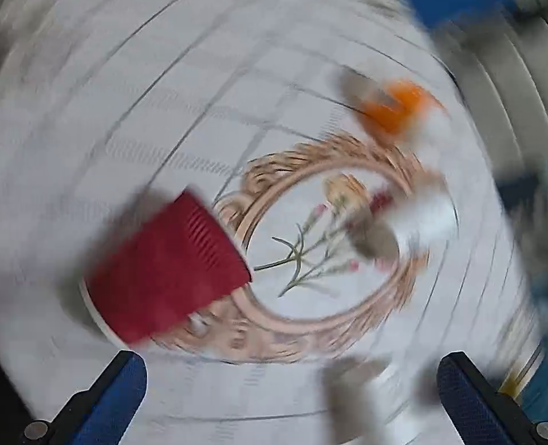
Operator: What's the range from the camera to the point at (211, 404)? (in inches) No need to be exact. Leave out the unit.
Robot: 11
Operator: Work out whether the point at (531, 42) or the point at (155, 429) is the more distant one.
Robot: point at (531, 42)
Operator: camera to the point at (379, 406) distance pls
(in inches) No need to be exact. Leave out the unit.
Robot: 11
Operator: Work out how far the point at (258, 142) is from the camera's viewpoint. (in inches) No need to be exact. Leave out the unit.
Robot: 13
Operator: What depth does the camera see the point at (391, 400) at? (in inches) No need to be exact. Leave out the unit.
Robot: 11
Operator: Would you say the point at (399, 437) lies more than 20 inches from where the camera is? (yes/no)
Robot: no
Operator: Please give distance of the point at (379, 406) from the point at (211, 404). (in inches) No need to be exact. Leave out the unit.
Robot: 6
